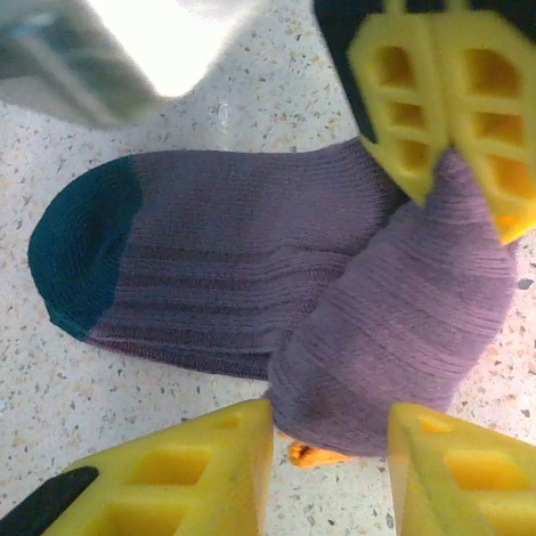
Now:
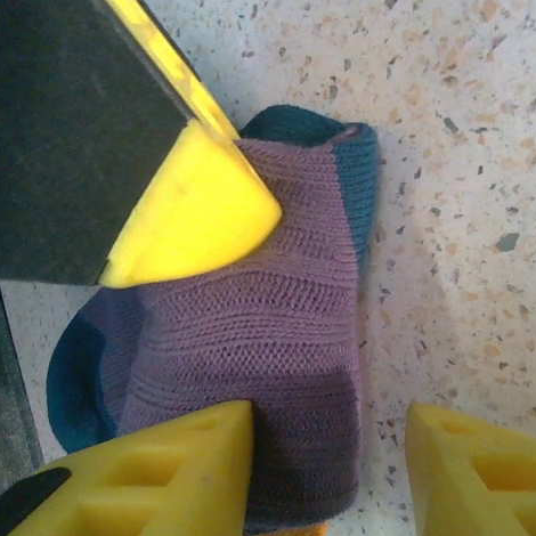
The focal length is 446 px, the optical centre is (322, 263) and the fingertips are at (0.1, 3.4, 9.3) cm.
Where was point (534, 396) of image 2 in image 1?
[512, 387]
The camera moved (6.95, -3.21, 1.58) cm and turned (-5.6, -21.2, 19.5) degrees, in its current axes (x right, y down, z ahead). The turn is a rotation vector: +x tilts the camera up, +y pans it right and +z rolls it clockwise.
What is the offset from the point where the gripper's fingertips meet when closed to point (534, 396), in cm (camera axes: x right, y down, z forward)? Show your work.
Match in image 1: (512, 387)
Lens distortion: small
Corrected for the turn = (512, 387) rotated by (5.6, 21.2, -19.5) degrees = (784, 248)
Parallax in x = 784 − 534 = 250 px
Pixels from centre = 784 − 322 = 462 px
Depth = (focal length × move right − pixels from centre × move ahead) ÷ parallax = (446 × 6.95 − 462 × 1.58) ÷ 250 = (3099.7 − 729.96) ÷ 250 = 2369.74 ÷ 250 = 9.5 cm
Right of the camera = (x − centre x) × depth ÷ focal length = (534 − 322) × 9.5 ÷ 446 = 4.5 cm
Down from the camera = (y − centre y) × depth ÷ focal length = (396 − 263) × 9.5 ÷ 446 = 2.8 cm
From the fingertips = (right, down, depth) − fingertips = (4.5, 2.8, 9.5) − (0.1, 3.4, 9.3) = (4.4, -0.6, 0.2) cm
Would the fingertips close on that exact spot? maybe
